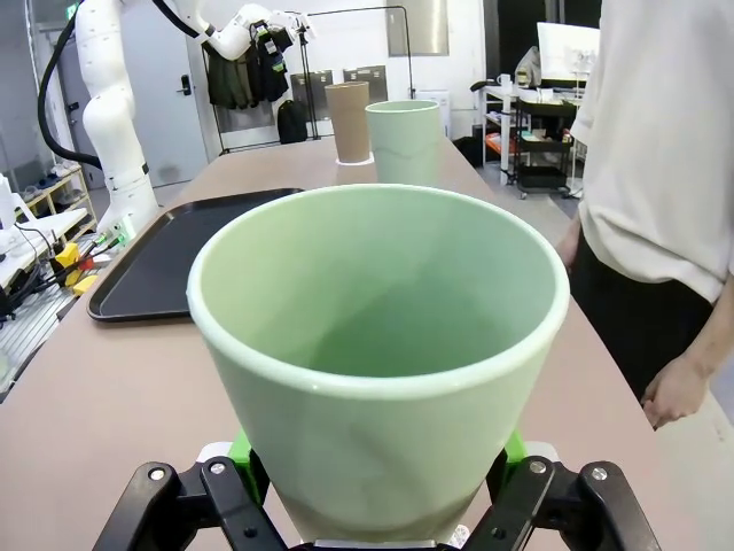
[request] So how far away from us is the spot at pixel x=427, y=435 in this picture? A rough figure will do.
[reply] Approximately 0.07 meters.
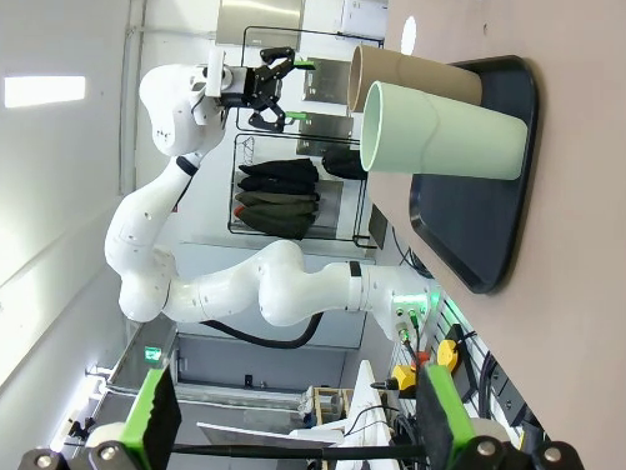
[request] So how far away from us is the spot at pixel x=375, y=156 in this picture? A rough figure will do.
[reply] Approximately 0.40 meters.
